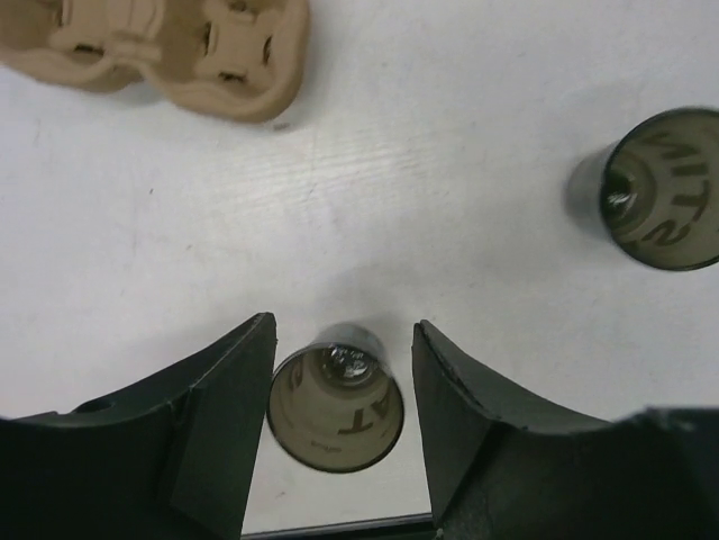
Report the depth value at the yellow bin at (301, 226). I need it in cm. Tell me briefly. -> I'd need a view that shows the yellow bin, and this one doesn't.
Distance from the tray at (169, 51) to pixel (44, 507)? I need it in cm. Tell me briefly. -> I'd say 31.0 centimetres.
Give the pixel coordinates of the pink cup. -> I can't find the pink cup in this picture.
